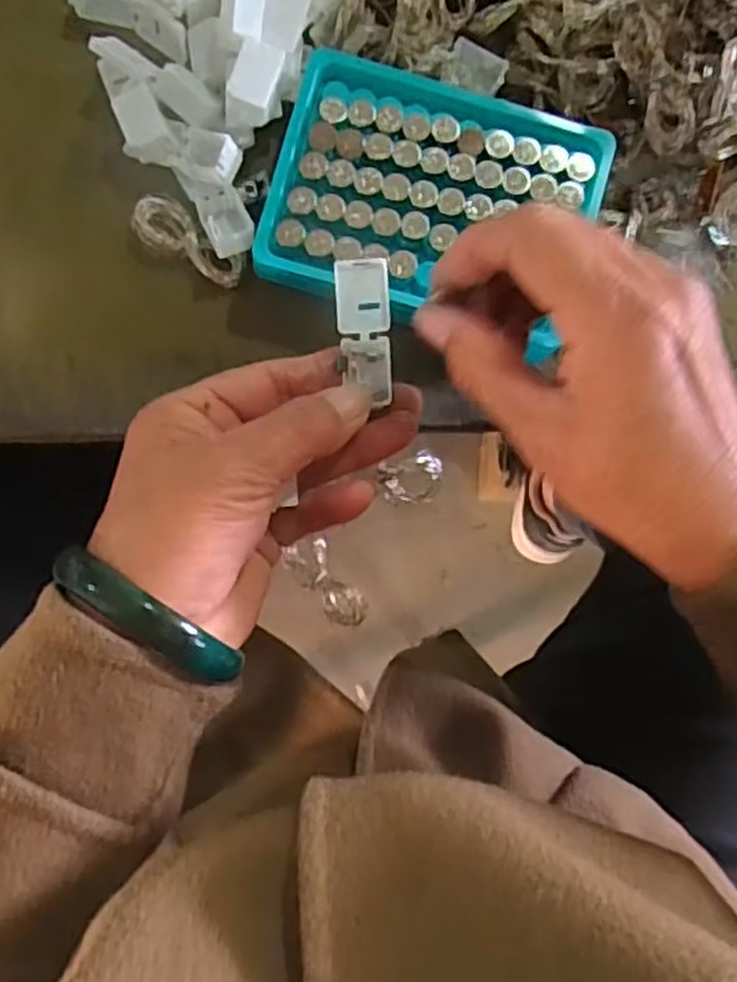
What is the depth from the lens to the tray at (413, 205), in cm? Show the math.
Opposite edges: (288, 123), (598, 216)
Actual span across the view: about 13.0 cm
Apparent span = sqrt((598 - 288)^2 + (216 - 123)^2) = 324 px
Focal length: about 780 px
Distance = focal length * actual span / apparent span = 780 * 13.0 / 324 = 31.3 cm
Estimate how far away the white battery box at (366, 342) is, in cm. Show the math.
Opposite edges: (363, 258), (372, 409)
Actual span across the view: about 5.6 cm
Apparent span = sqrt((372 - 363)^2 + (409 - 258)^2) = 151 px
Distance = focal length * actual span / apparent span = 780 * 5.6 / 151 = 28.9 cm
